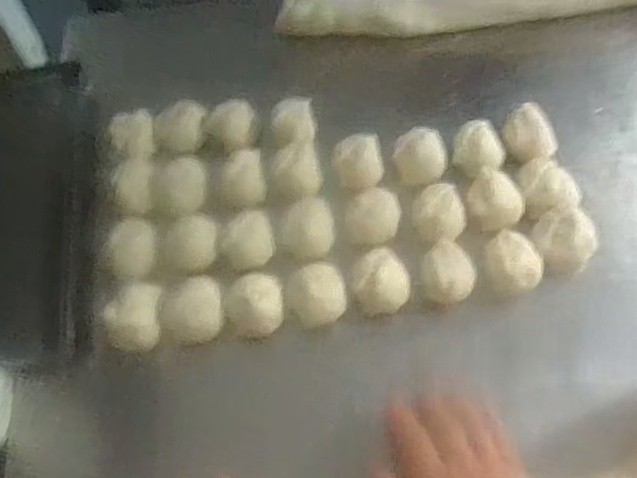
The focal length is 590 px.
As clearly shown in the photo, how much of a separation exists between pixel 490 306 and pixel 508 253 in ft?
0.162

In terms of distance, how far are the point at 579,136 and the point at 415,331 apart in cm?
28.4

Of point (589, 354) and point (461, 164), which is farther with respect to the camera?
point (461, 164)

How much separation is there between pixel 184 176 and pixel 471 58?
0.347 m

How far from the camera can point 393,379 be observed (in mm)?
485

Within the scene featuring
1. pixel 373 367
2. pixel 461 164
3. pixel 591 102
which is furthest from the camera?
pixel 591 102

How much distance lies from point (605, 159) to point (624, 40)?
176 mm

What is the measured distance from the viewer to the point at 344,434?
47.6cm

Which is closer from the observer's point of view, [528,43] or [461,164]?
[461,164]

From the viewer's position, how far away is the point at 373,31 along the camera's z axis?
0.669m

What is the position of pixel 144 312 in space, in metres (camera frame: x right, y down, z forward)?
(-0.146, 0.061, 0.493)

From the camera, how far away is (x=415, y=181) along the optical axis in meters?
0.570

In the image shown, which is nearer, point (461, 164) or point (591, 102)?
point (461, 164)

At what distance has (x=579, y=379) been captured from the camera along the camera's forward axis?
1.585ft

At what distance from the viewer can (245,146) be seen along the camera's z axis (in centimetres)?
59.1

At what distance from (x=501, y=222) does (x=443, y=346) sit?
126mm

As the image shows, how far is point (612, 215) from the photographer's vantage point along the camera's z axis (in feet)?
1.808

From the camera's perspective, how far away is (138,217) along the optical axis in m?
0.552

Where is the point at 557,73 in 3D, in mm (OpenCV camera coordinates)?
(265, -183, 653)

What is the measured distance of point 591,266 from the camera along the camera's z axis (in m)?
0.521

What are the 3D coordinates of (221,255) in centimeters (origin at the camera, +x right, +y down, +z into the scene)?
(-8.7, 1.5, 52.6)

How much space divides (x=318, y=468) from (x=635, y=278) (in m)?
0.318

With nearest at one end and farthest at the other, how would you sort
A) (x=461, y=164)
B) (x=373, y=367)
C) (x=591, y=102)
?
1. (x=373, y=367)
2. (x=461, y=164)
3. (x=591, y=102)
